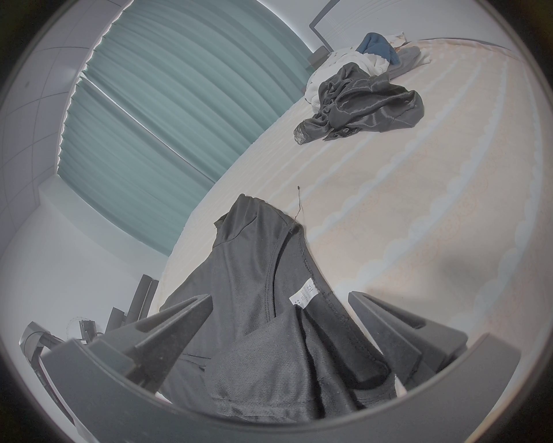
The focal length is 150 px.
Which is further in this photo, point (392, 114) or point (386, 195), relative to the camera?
point (392, 114)

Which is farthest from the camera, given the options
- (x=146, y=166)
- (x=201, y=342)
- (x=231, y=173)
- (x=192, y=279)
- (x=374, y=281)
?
(x=146, y=166)

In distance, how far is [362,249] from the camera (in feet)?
0.419

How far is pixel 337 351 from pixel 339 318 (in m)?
0.026

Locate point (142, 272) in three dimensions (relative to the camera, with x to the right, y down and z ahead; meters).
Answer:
(-2.024, 0.765, 1.713)

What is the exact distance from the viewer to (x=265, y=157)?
54.0 cm

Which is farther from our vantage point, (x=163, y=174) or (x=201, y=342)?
(x=163, y=174)

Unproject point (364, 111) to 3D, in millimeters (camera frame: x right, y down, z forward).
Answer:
(150, -188, 195)

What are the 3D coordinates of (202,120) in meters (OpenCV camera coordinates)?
(-0.727, -1.007, 1.215)

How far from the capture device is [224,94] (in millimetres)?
1110

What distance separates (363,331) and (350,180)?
172mm

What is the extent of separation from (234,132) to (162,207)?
1344 mm

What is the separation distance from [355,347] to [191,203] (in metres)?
2.042

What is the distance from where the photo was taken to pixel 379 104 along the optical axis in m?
0.172

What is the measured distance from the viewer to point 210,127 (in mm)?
1272

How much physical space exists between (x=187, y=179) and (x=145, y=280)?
164.0cm

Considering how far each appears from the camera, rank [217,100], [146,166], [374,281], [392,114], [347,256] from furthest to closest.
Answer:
[146,166], [217,100], [392,114], [347,256], [374,281]

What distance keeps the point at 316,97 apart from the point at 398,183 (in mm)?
368

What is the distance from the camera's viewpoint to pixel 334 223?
0.168 metres

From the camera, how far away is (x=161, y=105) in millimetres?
1009

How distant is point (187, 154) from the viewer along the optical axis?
4.529ft

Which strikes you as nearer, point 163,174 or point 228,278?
point 228,278

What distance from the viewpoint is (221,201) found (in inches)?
25.25
